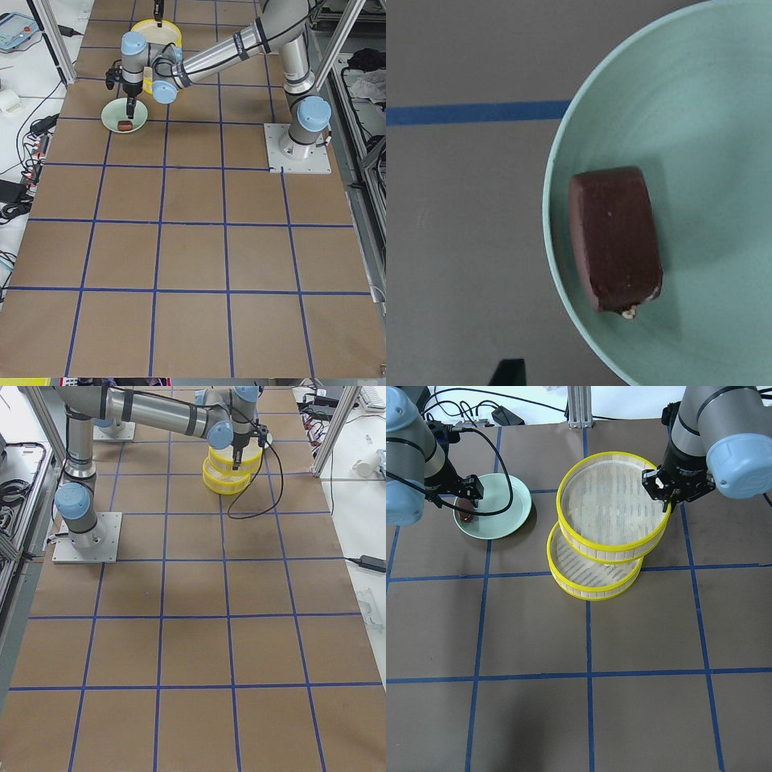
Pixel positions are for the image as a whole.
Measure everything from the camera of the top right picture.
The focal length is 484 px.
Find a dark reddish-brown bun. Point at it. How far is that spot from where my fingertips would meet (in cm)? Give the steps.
Where the fingertips would meet: pixel (656, 373), depth ≈ 16.0 cm
Dark reddish-brown bun: pixel (613, 240), depth ≈ 21.1 cm
Ahead = object depth - fingertip depth = 21.1 - 16.0 = 5.1 cm
Right of the fingertips ≈ -1.5 cm
Down from the fingertips ≈ -3.9 cm
Total distance = √(ahead² + right² + down²) = √(5.1² + (-1.5)² + (-3.9)²) = 6.6 cm
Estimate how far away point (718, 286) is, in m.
0.246
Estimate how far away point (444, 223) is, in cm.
25.4
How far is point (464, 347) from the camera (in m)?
0.253
